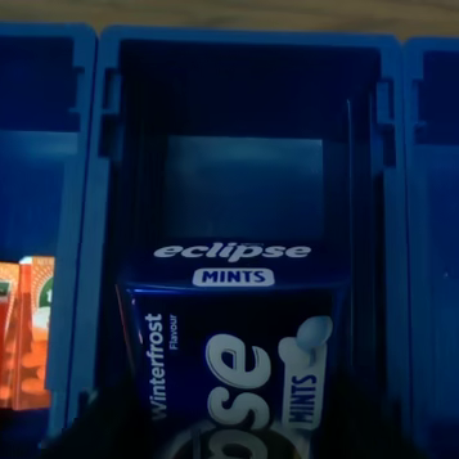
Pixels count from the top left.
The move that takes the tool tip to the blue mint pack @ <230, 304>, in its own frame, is 0.2cm left, 3.4cm up and 2.2cm back.
